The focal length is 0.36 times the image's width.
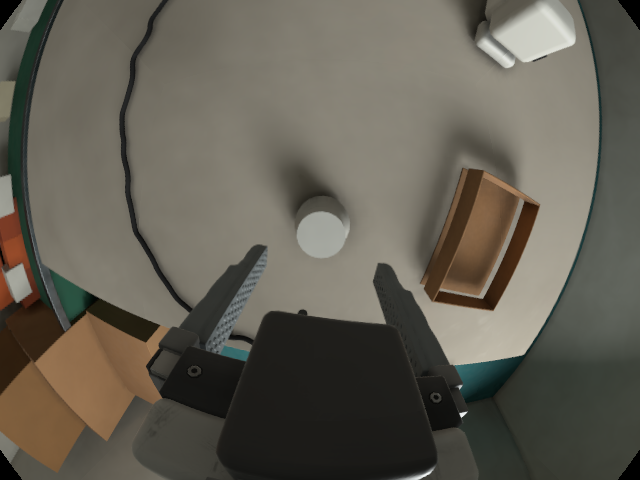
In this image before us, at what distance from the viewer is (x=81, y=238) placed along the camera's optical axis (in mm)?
320

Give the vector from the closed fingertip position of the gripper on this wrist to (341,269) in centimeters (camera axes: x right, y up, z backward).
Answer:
(2.9, -2.3, -14.9)

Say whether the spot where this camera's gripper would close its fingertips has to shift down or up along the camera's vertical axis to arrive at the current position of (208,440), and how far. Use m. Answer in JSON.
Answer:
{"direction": "down", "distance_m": 0.024}

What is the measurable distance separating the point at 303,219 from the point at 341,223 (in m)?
0.040

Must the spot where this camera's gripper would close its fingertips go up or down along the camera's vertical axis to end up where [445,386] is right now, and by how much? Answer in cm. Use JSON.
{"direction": "down", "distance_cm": 2.7}

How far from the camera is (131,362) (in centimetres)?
86.3

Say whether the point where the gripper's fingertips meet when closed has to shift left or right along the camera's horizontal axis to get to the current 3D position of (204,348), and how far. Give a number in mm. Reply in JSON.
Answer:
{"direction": "left", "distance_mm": 44}

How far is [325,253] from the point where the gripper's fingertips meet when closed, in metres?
0.082

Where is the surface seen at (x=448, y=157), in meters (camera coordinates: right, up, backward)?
(0.169, 0.109, -0.258)

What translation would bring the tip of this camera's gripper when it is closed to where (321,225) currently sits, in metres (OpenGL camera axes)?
(0.000, 0.033, -0.071)

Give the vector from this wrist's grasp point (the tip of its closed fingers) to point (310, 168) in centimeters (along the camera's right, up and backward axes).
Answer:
(-1.3, 10.5, -10.4)

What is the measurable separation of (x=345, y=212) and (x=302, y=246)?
68 millimetres

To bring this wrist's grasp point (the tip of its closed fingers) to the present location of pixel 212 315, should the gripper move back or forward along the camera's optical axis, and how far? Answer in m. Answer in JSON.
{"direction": "back", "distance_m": 0.084}

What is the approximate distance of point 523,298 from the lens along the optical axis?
0.331m

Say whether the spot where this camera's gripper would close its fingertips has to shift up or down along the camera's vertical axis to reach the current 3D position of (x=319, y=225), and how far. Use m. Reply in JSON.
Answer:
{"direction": "up", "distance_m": 0.033}

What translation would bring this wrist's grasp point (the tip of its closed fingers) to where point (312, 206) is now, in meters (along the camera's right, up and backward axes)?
(-0.010, 0.056, -0.094)

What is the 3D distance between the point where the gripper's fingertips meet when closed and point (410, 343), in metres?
0.092

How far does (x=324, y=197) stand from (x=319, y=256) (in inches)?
2.83

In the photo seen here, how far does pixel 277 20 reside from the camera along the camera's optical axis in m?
0.202

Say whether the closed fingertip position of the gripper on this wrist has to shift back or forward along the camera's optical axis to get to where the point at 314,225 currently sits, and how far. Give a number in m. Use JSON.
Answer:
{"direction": "forward", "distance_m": 0.071}
